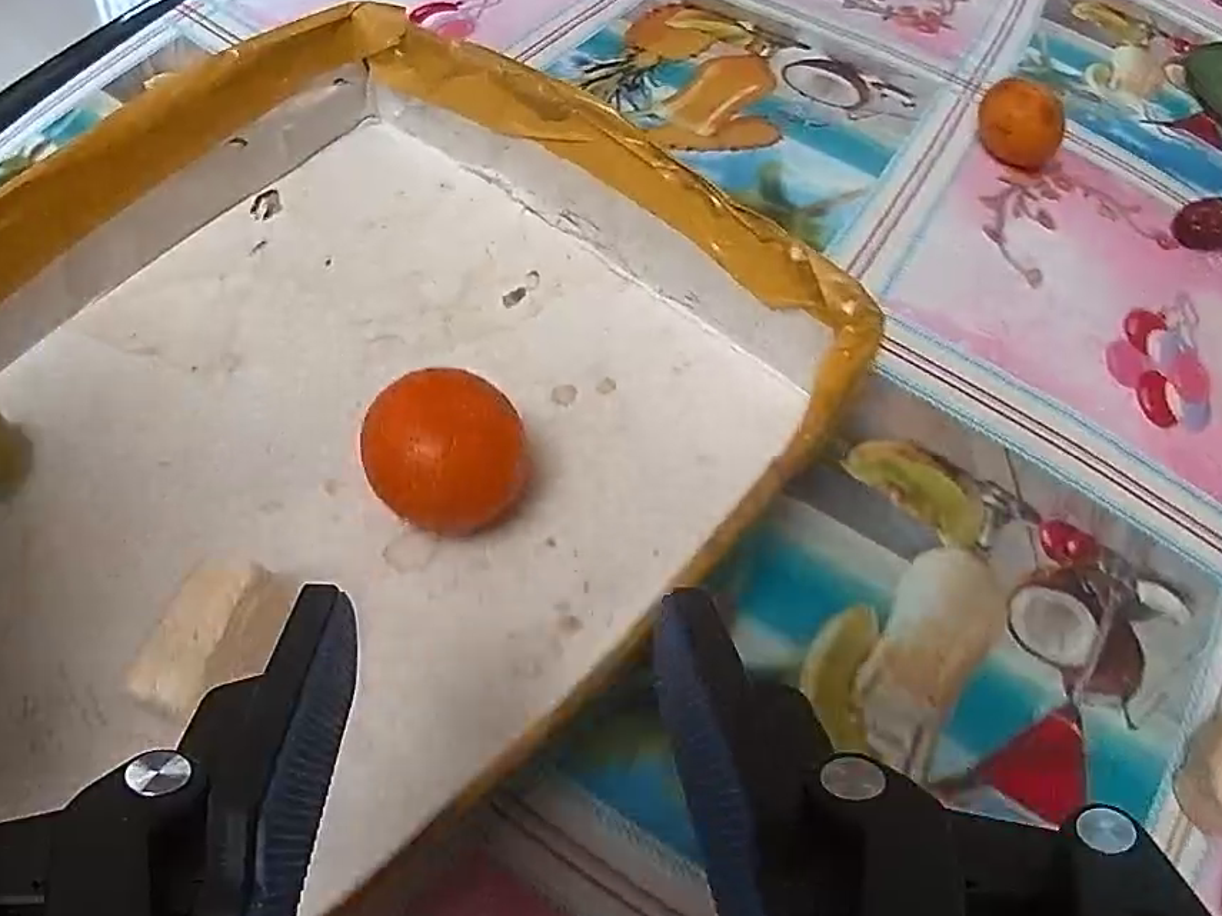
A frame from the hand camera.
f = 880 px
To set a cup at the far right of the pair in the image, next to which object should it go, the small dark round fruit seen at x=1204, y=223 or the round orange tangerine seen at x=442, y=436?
the small dark round fruit
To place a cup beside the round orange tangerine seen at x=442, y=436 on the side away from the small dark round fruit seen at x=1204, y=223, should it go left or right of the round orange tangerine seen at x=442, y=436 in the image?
left
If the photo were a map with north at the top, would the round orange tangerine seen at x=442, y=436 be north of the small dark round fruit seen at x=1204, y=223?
no
